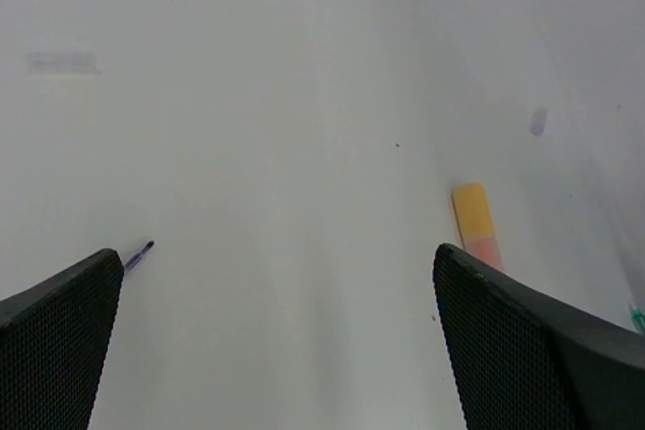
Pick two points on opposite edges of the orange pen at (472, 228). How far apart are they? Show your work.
Actual size ≈ 2.6 cm
Endpoints: (458, 232), (492, 224)
Size in pixels = √((492 - 458)² + (232 - 224)²) = 35 px
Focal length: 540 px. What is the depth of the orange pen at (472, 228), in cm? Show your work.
Distance = focal length · actual size / size in pixels = 540 · 2.6 / 35 = 40.1 cm
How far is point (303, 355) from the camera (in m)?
0.328
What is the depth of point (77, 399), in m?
0.118
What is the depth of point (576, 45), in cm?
56.2
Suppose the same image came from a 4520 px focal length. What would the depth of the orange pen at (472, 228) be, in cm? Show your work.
Distance = focal length · actual size / size in pixels = 4520 · 2.6 / 35 = 335.8 cm
